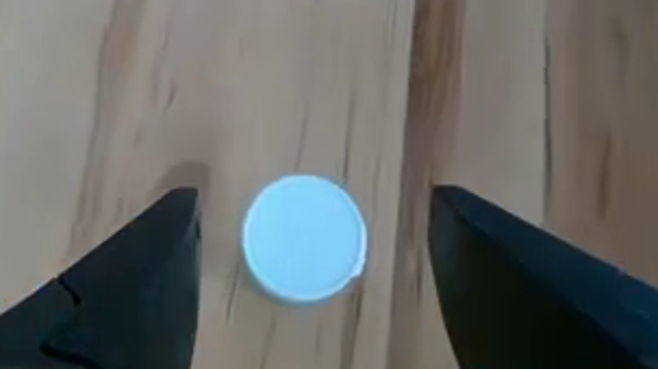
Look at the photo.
check: width of the small white-capped bottle at <305, 237> < 1.6 cm?

No

